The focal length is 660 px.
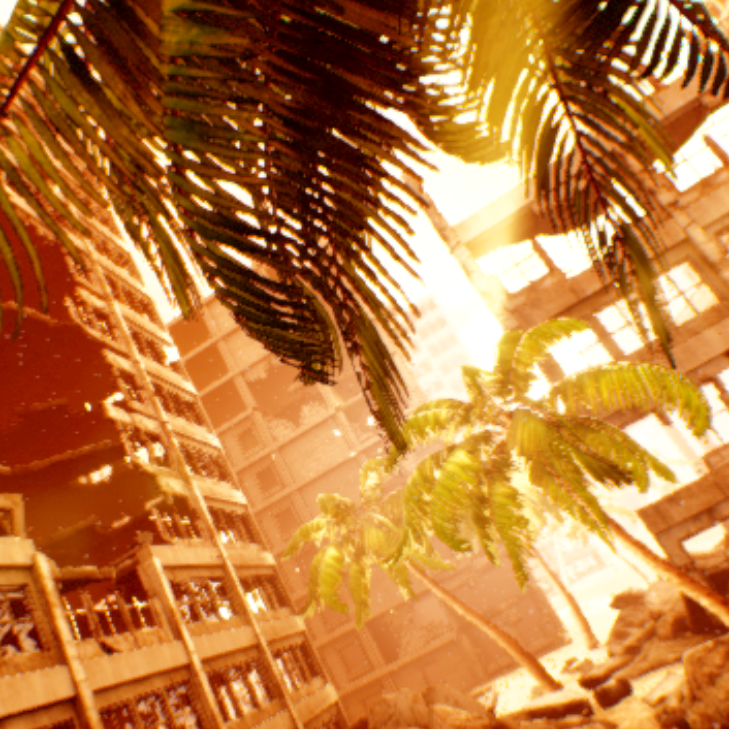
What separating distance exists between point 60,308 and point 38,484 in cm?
973

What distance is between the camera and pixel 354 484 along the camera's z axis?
41877 mm

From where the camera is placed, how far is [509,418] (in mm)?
13484

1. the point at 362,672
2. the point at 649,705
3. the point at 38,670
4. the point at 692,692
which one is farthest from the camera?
the point at 362,672

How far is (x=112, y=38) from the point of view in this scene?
2465 millimetres

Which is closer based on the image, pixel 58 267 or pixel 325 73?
pixel 325 73

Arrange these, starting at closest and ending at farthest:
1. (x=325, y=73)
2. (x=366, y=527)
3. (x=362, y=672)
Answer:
(x=325, y=73) < (x=366, y=527) < (x=362, y=672)

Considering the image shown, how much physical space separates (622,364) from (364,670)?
32315mm

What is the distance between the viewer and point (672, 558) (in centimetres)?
1621

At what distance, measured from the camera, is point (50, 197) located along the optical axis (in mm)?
2285

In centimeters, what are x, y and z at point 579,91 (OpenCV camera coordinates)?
(98, -125, 331)

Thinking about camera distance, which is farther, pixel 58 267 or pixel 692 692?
pixel 58 267

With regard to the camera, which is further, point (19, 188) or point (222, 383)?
point (222, 383)

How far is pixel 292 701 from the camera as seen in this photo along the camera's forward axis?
22176 millimetres

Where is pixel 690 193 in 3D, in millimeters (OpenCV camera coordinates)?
(8413, -4362, 18699)

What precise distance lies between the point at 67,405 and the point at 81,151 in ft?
86.0

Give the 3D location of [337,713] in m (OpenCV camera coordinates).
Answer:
(-1.12, 14.05, 25.36)

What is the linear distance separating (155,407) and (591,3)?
25321 millimetres

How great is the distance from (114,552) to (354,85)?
27025 millimetres

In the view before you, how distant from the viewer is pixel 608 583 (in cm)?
7010

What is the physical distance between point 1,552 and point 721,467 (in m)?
16.6

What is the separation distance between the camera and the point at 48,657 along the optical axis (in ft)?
42.1

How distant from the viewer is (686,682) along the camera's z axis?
14.4 metres
